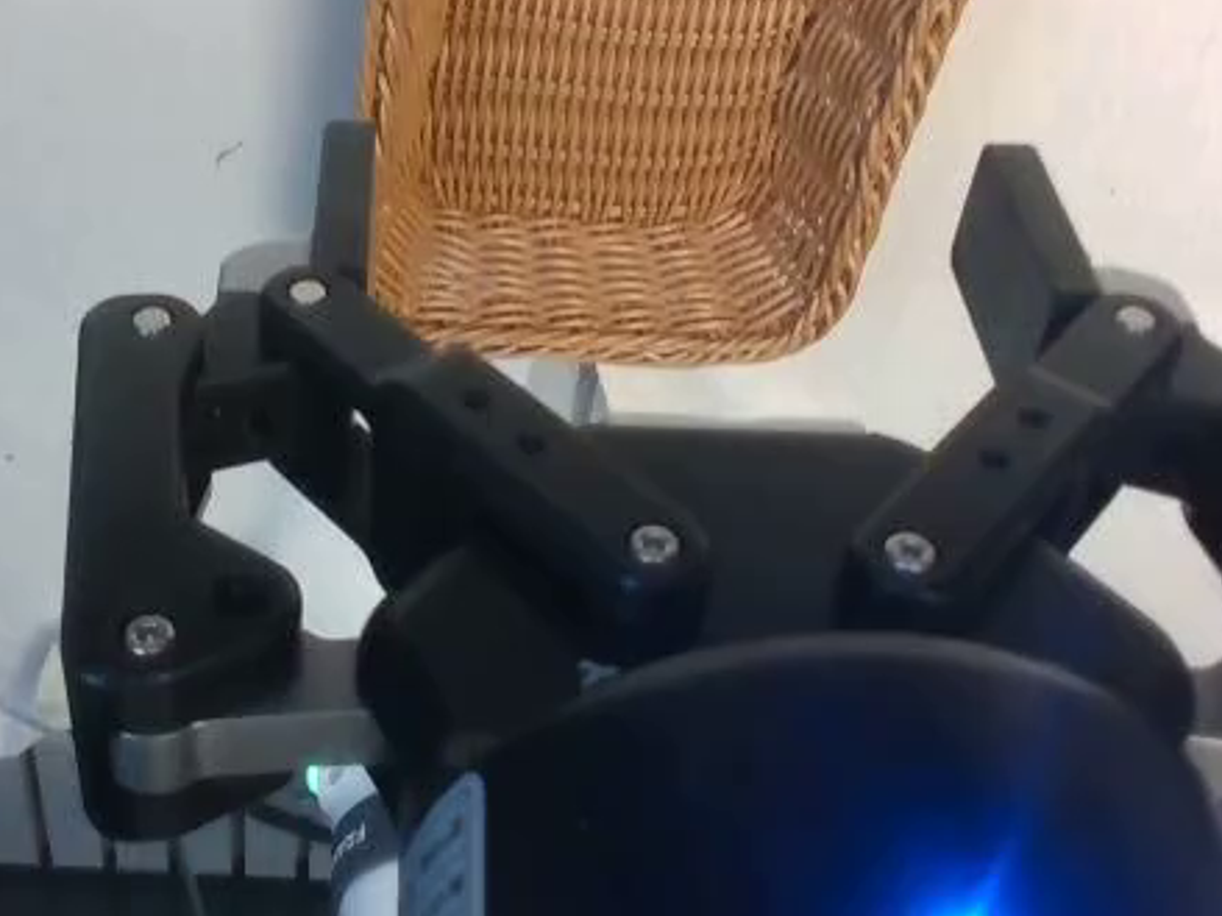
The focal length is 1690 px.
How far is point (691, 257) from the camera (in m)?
0.66
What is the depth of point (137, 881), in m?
1.09
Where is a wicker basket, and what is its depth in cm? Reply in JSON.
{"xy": [672, 23], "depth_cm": 59.9}
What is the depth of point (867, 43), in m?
0.58
